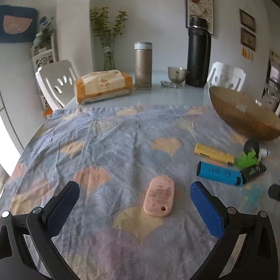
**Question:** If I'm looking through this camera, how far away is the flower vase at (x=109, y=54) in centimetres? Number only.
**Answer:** 78.4

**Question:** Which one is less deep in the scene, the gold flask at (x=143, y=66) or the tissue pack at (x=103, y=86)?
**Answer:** tissue pack

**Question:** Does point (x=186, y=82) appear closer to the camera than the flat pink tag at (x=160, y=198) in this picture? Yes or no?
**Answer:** No.

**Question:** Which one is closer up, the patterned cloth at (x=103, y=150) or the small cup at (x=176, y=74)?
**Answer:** patterned cloth

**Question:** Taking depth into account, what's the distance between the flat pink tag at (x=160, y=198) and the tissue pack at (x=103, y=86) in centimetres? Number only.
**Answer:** 37.4

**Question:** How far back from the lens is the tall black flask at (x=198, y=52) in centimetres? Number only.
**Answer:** 48.9

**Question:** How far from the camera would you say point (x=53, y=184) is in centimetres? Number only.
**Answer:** 15.9

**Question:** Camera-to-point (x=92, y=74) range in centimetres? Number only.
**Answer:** 41.1

